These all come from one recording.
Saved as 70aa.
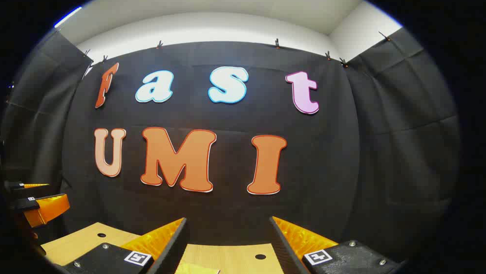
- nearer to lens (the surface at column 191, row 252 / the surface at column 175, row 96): the surface at column 191, row 252
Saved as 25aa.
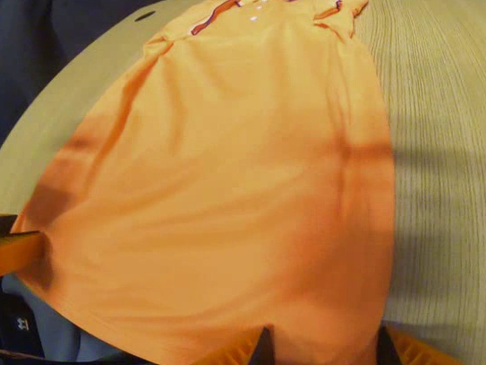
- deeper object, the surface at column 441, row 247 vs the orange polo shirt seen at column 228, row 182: the orange polo shirt seen at column 228, row 182
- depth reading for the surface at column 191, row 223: 0.169m
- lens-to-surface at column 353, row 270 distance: 0.130m
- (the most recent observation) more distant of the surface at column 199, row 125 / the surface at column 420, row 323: the surface at column 199, row 125
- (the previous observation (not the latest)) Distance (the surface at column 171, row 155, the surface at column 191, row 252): 0.540m
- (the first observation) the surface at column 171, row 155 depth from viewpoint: 0.673m
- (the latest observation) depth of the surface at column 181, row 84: 0.246m
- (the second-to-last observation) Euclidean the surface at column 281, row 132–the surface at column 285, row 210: 0.445m
